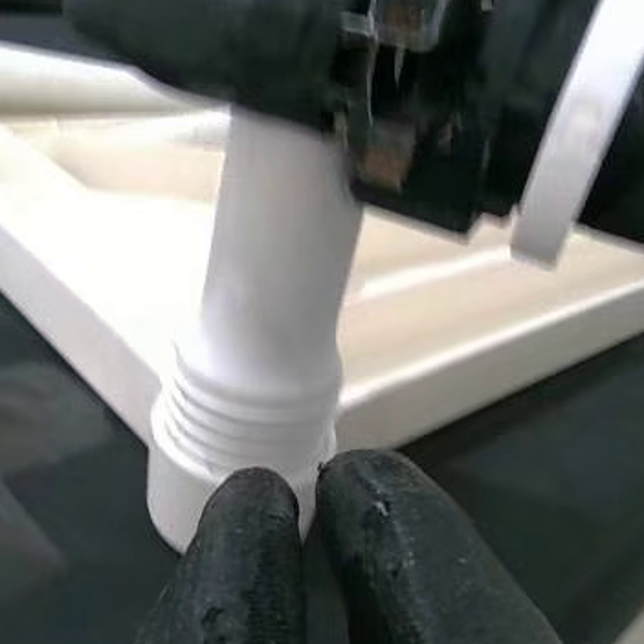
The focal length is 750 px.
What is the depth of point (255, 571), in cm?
6.9
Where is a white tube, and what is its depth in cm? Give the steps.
Pixel: (252, 391)
Edge pixels: (194, 327), (340, 366)
Size in pixels = sqrt((340 - 194)^2 + (366 - 327)^2) = 151 px
True size ≈ 3.9 cm
Distance from the camera = focal length * true size / size in pixels = 750 * 3.9 / 151 = 19.4 cm
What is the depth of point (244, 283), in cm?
17.4
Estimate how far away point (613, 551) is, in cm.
27.4
